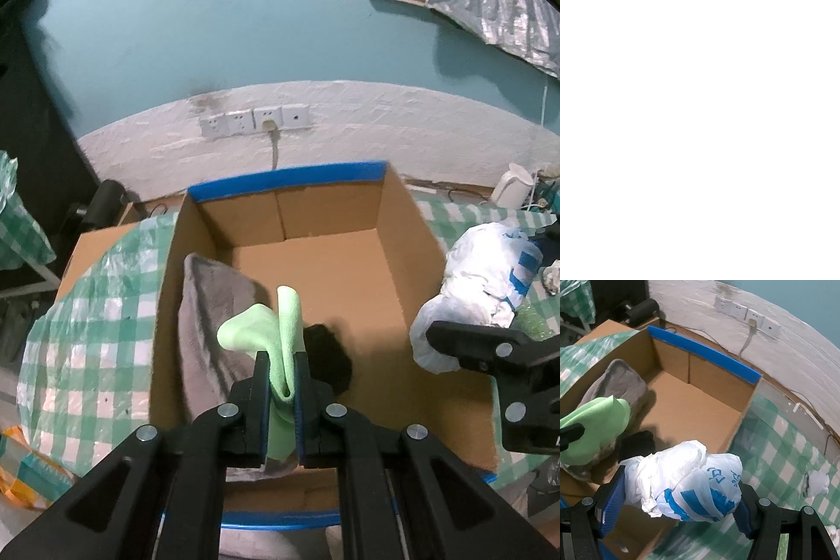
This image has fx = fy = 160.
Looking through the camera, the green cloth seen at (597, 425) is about 14 centimetres away.
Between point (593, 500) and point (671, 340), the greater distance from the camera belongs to point (671, 340).
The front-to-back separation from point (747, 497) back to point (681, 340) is 17 centimetres.
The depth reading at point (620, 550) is 14 centimetres.
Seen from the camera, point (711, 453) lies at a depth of 28 centimetres.
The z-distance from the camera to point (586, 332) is 58 centimetres.
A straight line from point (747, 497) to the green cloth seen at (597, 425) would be 15 centimetres long.
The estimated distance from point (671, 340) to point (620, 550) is 33 centimetres.
